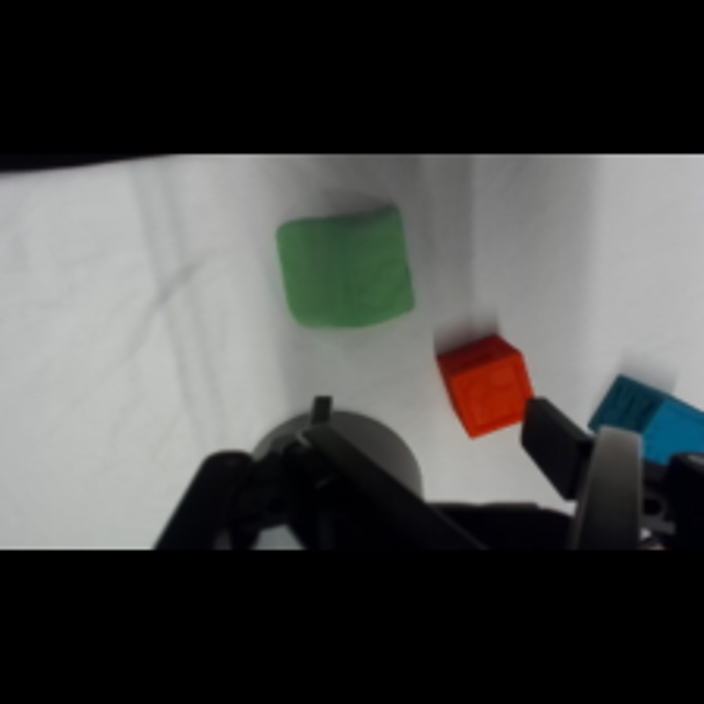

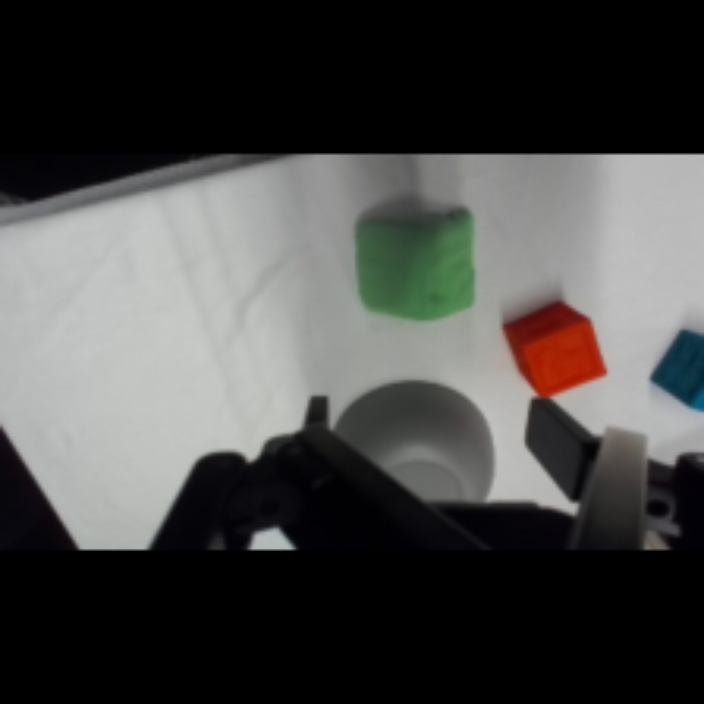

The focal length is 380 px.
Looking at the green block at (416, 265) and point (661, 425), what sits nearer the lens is the green block at (416, 265).
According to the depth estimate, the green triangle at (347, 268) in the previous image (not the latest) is 28.1 cm from the camera.
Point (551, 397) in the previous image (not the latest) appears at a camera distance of 34.1 cm.
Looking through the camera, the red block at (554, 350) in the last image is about 31.1 cm away.
